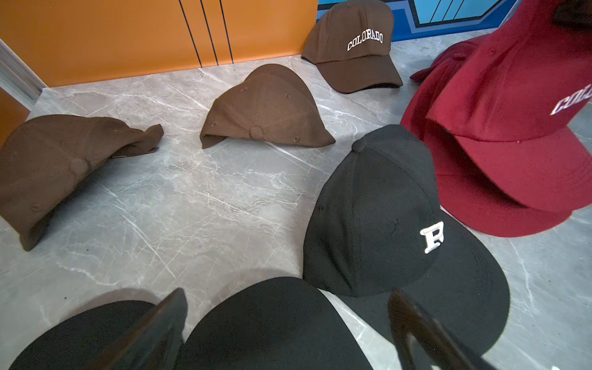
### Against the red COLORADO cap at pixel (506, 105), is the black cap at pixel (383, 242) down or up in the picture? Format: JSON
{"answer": "down"}

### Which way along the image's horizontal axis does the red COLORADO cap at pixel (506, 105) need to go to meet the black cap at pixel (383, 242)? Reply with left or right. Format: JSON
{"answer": "left"}

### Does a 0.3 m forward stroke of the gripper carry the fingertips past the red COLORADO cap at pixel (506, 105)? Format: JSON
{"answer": true}

